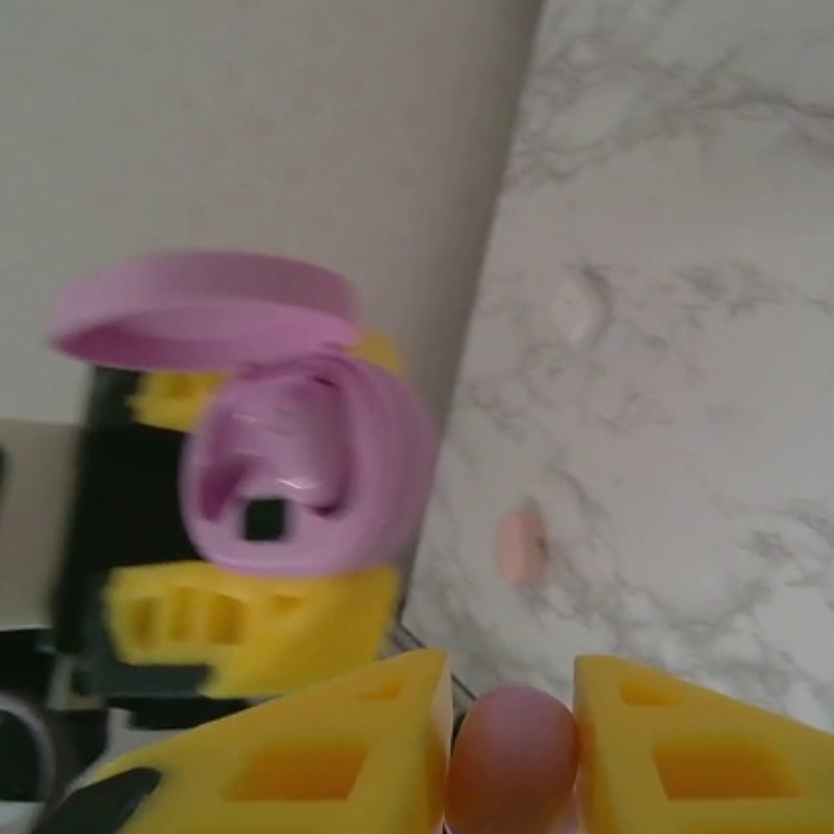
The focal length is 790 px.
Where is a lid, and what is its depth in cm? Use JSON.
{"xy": [171, 310], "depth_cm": 11.9}
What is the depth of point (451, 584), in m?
0.729
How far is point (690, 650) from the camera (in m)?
0.479
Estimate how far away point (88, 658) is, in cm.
17.2
